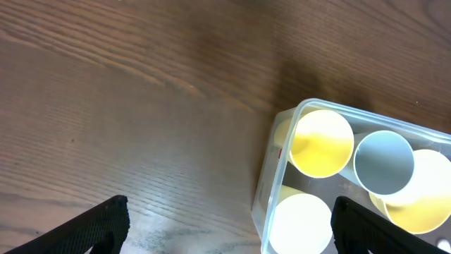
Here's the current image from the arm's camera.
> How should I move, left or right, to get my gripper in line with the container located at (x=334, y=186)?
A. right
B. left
A
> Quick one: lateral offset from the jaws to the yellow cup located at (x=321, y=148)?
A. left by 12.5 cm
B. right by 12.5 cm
B
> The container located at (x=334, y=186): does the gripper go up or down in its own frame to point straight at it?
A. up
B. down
B
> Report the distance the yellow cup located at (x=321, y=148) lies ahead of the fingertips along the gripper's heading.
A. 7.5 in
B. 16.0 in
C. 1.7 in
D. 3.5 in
A
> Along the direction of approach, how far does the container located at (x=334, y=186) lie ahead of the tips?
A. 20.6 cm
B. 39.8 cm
A
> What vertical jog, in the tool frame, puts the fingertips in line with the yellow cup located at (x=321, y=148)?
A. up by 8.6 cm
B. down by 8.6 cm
B
